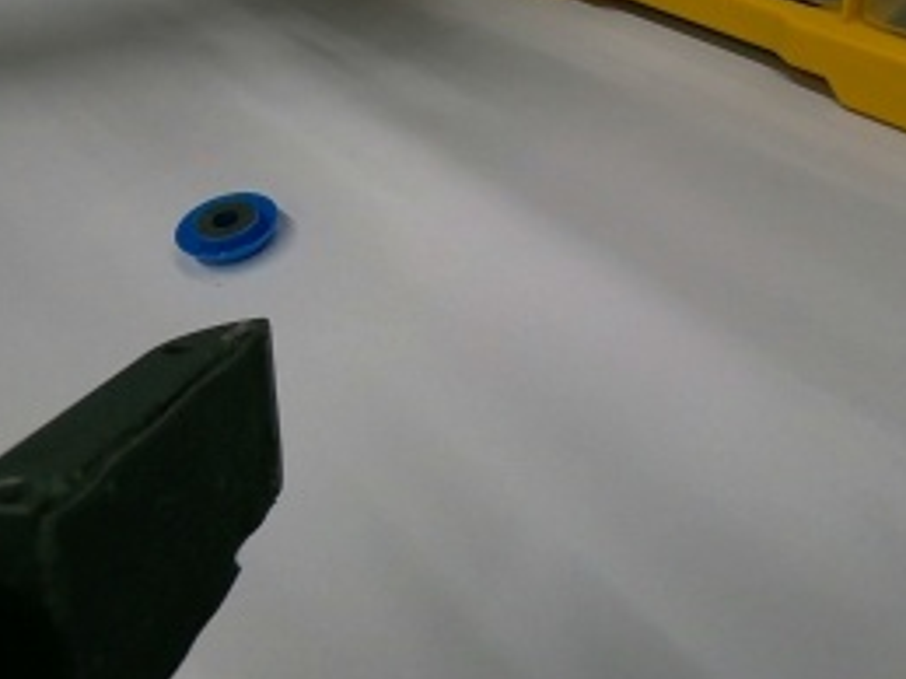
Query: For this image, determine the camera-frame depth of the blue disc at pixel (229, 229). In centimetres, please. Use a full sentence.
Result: The camera is separated from the blue disc at pixel (229, 229) by 22 centimetres.
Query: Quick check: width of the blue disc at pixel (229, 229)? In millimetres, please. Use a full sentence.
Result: From the image, the width of the blue disc at pixel (229, 229) is estimated at 28 millimetres.
